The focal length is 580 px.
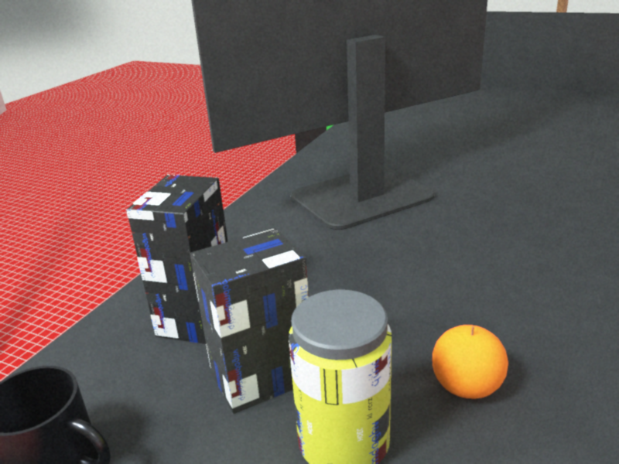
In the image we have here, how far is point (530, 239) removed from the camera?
0.89 m

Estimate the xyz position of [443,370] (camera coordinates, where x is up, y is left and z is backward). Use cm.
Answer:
(-14.0, -13.6, -58.8)

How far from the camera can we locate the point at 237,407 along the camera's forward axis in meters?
0.61

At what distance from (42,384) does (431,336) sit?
1.411 ft

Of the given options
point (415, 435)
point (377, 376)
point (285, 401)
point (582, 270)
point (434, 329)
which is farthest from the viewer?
point (582, 270)

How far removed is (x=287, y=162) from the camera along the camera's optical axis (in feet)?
3.97

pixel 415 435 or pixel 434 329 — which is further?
pixel 434 329

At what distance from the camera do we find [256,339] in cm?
58.0

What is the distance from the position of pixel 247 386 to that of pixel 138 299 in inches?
10.79

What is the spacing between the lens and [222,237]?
729 mm

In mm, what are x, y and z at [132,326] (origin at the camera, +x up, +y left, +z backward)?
(-122, 228, -750)

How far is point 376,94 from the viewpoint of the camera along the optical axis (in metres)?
0.94

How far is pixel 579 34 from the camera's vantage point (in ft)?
4.87

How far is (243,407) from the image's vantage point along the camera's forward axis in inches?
24.05

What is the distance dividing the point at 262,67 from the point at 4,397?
543mm

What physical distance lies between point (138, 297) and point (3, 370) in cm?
147.5

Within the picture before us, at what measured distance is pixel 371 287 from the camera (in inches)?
31.43

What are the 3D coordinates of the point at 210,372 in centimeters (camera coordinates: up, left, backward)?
(-16.1, 11.3, -66.7)

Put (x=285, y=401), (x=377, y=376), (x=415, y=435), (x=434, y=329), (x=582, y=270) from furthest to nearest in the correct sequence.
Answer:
(x=582, y=270) > (x=434, y=329) > (x=285, y=401) > (x=415, y=435) > (x=377, y=376)

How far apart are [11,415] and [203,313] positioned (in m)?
0.20

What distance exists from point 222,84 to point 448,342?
481 mm

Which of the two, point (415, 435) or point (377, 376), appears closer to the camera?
point (377, 376)

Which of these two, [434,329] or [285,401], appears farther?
[434,329]
